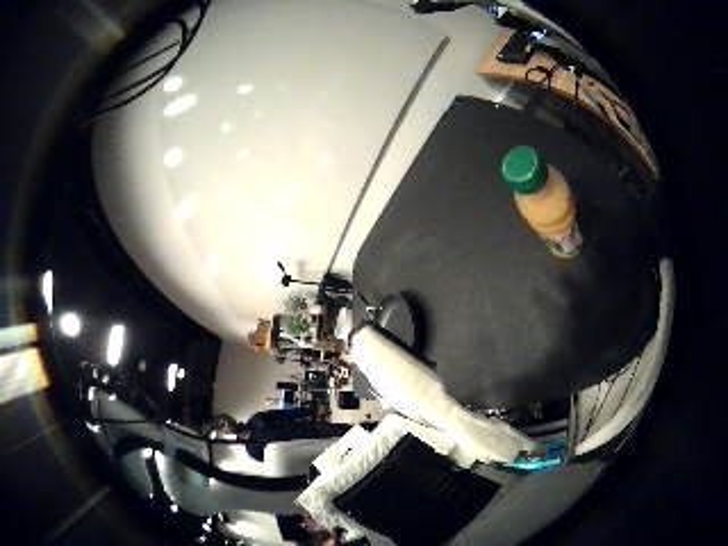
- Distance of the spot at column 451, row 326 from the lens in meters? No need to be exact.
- 0.36 metres
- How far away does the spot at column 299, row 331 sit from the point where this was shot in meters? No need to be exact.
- 1.62 metres
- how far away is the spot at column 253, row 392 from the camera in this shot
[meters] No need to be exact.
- 3.86 metres
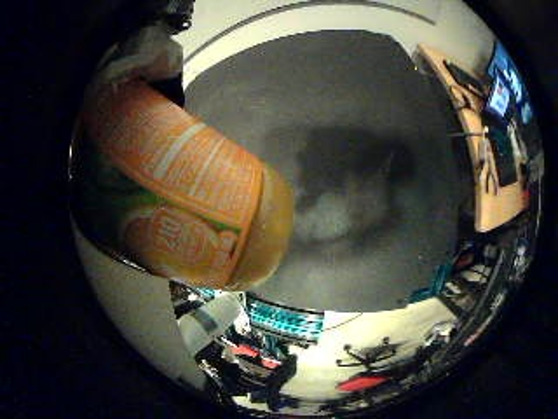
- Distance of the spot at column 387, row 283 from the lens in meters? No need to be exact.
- 0.17 metres
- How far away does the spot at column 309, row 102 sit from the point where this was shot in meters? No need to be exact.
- 0.28 metres
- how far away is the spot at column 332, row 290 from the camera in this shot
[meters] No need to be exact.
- 0.19 metres
